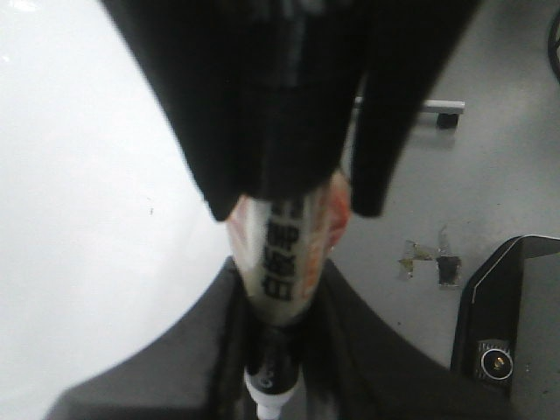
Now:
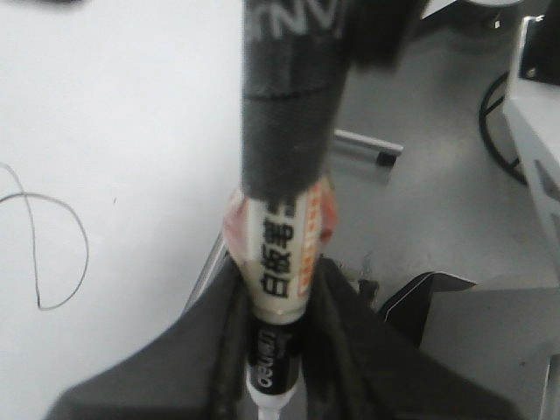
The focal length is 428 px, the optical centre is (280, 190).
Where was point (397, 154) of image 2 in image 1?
[459, 112]
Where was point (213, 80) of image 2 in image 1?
hidden
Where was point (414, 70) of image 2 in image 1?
hidden
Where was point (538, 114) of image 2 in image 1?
out of view
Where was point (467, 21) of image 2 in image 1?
out of view
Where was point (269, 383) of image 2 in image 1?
moved
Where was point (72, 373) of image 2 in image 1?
hidden
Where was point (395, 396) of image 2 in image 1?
on the gripper
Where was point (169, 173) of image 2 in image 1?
hidden
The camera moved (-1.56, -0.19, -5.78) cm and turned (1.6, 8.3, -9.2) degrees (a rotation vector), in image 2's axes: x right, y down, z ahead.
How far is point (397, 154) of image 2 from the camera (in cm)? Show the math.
Match in image 1: (459, 112)
Lens distortion: small
Without the rotation = (459, 112) rotated by (-1.6, -8.3, 9.2) degrees = (398, 151)
Parallax in y = 151 - 154 = -3 px, too small to triangulate
Estimated depth: about 131.7 cm
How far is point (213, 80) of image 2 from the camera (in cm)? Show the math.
Match in image 1: hidden, so can't triangulate
Estimated depth: about 44.9 cm
